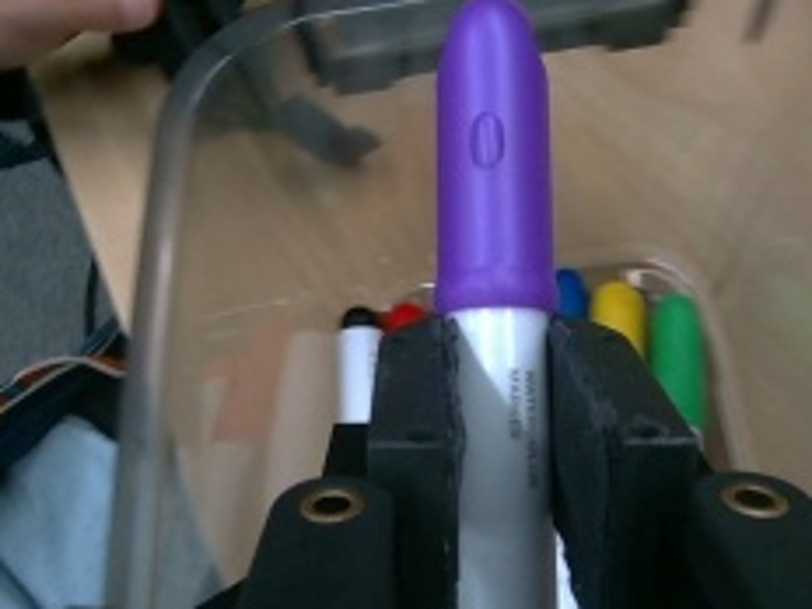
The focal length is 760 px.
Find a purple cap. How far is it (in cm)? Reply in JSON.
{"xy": [495, 169], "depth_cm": 10.9}
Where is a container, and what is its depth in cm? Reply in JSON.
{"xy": [152, 257], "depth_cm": 16.8}
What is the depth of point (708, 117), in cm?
21.7
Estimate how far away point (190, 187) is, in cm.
17.7
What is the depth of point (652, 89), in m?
0.213
